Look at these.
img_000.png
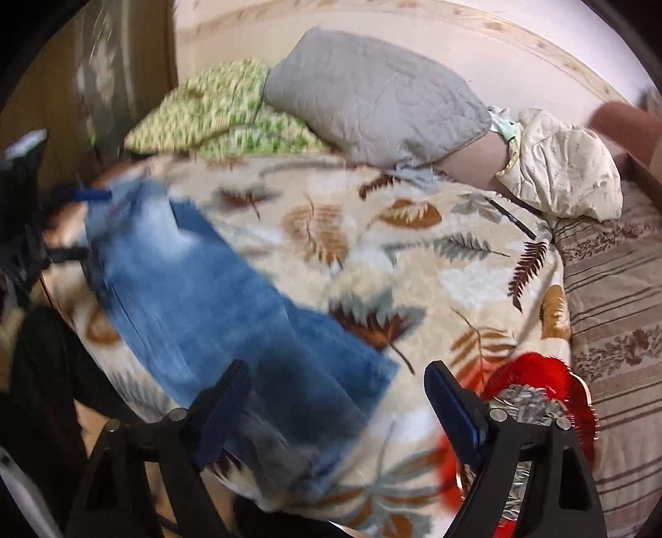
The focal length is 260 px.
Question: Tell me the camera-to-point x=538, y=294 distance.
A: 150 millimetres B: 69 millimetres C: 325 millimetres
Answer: C

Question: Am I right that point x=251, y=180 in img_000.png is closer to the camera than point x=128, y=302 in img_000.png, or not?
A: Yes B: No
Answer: B

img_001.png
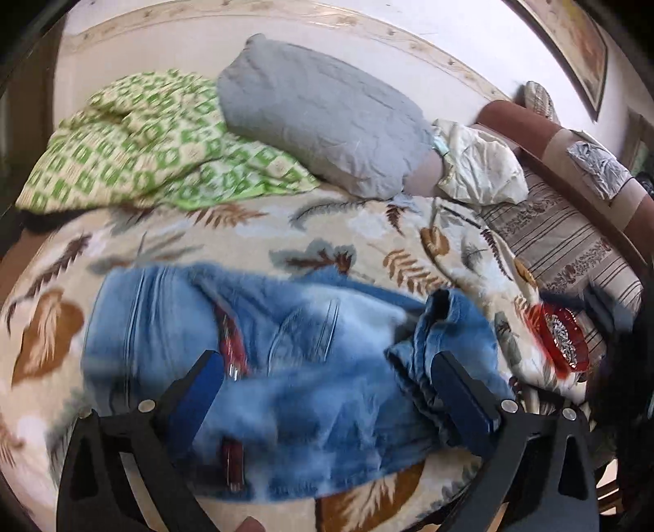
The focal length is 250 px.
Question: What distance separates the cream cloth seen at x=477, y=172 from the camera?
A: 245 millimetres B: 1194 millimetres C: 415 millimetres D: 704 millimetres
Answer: D

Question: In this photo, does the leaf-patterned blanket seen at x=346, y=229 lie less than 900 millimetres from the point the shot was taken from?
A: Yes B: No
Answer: A

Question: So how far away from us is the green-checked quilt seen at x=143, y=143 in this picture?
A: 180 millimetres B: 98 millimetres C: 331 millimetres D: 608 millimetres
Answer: C

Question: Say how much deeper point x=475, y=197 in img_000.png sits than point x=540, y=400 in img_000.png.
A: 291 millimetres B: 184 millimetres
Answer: A

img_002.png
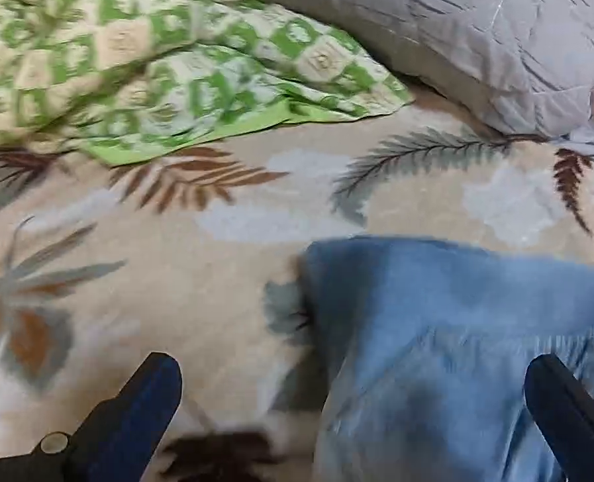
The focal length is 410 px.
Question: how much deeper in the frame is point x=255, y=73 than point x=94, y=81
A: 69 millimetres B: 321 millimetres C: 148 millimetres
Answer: A

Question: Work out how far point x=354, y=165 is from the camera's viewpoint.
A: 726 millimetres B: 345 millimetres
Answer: B

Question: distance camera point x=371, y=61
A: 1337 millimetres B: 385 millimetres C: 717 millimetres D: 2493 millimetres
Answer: B

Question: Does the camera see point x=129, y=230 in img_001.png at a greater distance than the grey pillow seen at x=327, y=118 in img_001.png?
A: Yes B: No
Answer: B

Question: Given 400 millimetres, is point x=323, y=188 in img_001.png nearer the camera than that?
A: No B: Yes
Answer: A

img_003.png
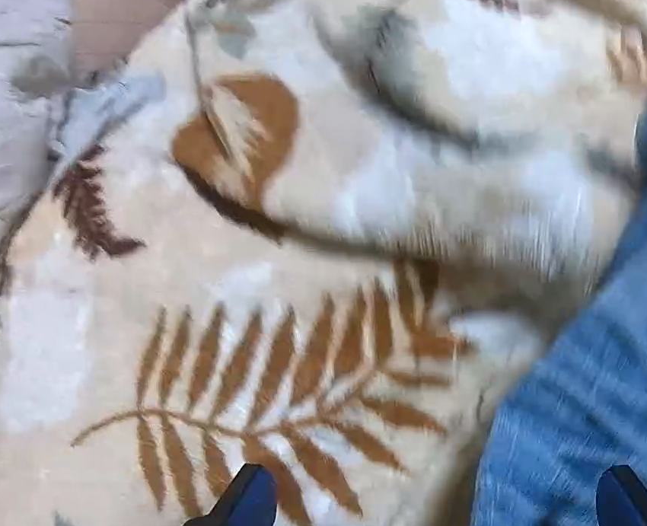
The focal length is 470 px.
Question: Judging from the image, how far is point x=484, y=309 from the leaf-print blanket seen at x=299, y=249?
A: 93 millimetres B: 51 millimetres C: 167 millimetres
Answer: A

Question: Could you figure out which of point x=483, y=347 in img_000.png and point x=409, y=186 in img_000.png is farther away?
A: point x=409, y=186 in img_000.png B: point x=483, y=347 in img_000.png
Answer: A

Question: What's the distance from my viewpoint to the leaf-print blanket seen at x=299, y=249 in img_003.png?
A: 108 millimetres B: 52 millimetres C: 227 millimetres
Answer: C

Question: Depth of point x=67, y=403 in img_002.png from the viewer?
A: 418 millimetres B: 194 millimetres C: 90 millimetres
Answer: B

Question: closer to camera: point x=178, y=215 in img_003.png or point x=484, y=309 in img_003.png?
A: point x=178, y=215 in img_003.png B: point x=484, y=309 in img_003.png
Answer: B

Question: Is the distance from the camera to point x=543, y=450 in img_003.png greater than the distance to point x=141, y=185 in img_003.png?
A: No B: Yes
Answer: A

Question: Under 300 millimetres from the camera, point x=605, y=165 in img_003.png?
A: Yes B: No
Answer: A

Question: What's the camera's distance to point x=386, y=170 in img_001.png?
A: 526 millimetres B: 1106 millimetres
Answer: A

